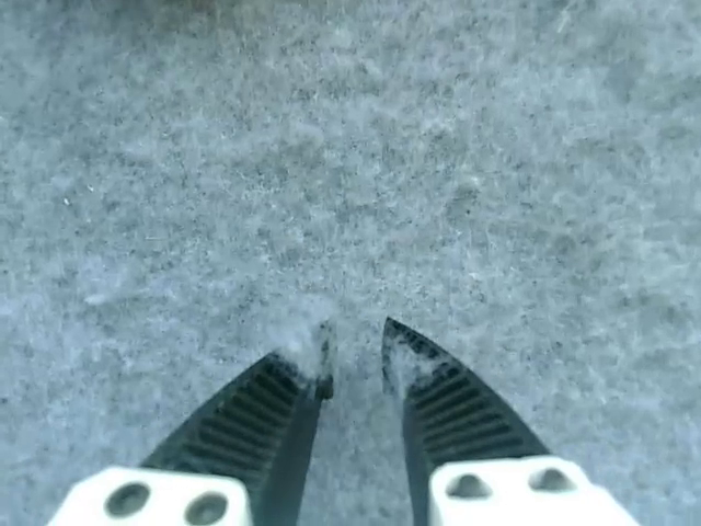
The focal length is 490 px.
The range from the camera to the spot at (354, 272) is 13.6 centimeters.
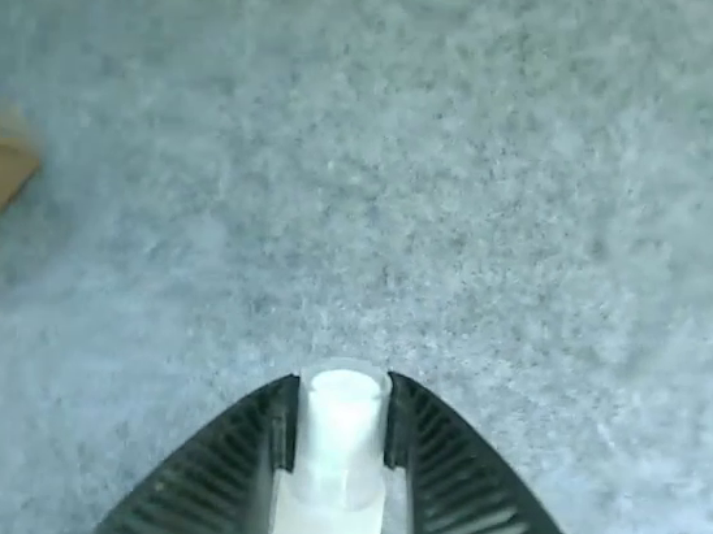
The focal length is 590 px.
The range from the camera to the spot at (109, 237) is 17.7 centimeters.
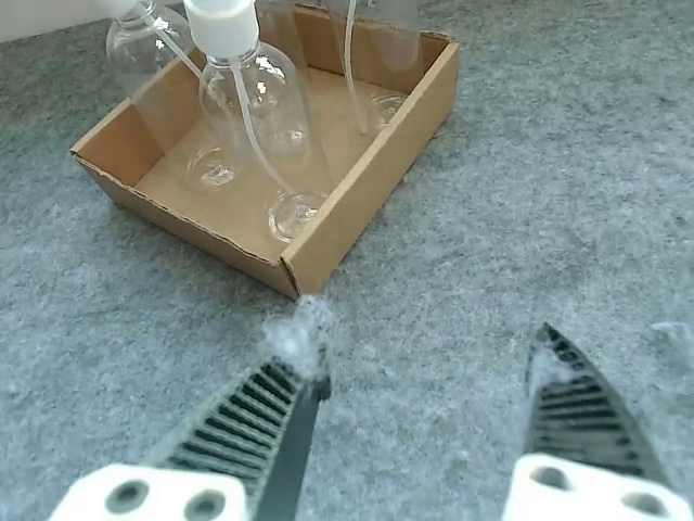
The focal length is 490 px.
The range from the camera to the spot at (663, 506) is 6.6 centimeters.
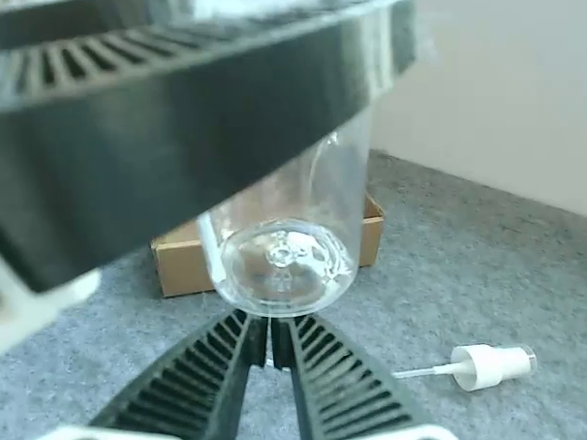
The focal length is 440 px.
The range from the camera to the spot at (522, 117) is 39.0 centimeters.
